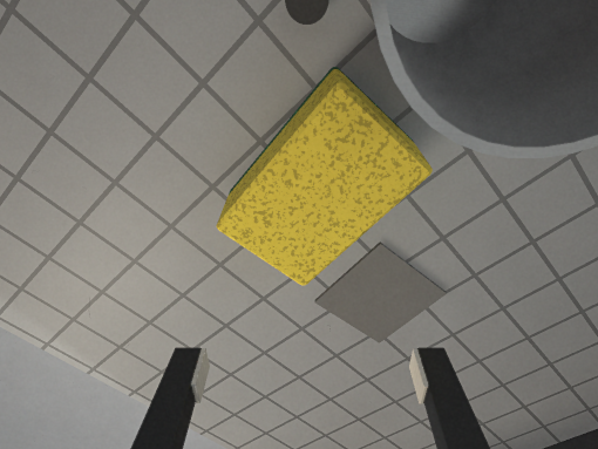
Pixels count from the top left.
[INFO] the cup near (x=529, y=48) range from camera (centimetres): 13.6
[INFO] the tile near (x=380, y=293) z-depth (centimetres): 25.5
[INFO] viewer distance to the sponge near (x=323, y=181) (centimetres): 17.2
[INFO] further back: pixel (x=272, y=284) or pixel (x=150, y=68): pixel (x=272, y=284)
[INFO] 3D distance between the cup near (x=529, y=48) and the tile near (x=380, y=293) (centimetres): 16.3
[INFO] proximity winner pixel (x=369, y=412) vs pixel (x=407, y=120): pixel (x=407, y=120)
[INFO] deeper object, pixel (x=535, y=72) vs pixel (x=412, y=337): pixel (x=412, y=337)
